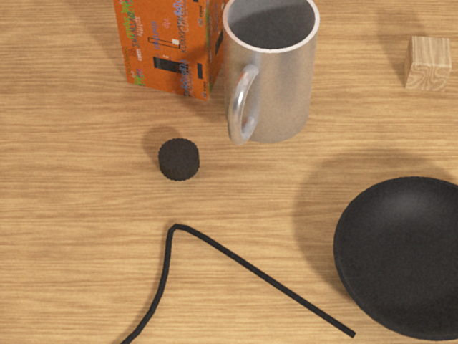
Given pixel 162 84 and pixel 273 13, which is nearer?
pixel 273 13

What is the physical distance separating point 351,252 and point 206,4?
20.5cm

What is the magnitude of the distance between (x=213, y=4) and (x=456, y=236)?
24.6 cm

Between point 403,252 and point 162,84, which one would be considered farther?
point 162,84

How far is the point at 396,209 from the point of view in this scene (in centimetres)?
56.1

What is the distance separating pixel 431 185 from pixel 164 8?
23.1 cm

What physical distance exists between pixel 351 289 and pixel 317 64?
0.227 m

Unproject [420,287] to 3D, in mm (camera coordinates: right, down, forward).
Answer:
(132, 79, 535)

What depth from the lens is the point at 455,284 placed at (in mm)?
535

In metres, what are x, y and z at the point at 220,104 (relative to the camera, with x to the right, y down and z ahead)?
(-0.007, -0.055, 0.635)

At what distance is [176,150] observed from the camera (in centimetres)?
59.1

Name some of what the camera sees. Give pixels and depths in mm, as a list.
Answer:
- block [427, 63]: 615 mm
- bowl [403, 256]: 549 mm

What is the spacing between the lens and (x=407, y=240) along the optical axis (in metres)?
0.556

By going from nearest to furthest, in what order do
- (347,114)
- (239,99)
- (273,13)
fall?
(239,99) < (273,13) < (347,114)

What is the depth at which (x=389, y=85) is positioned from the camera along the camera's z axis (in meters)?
0.644

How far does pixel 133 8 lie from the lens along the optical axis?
574mm

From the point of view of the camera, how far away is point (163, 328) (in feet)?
1.718

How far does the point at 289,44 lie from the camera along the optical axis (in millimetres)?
607
